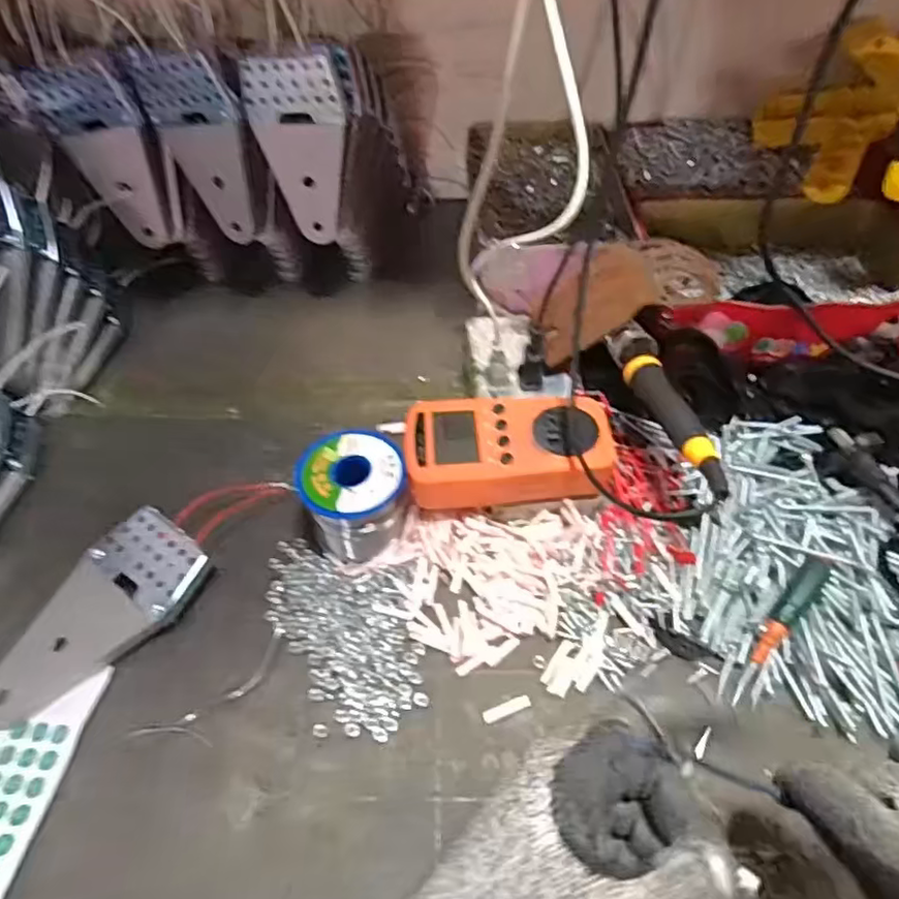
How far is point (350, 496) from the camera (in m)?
0.386
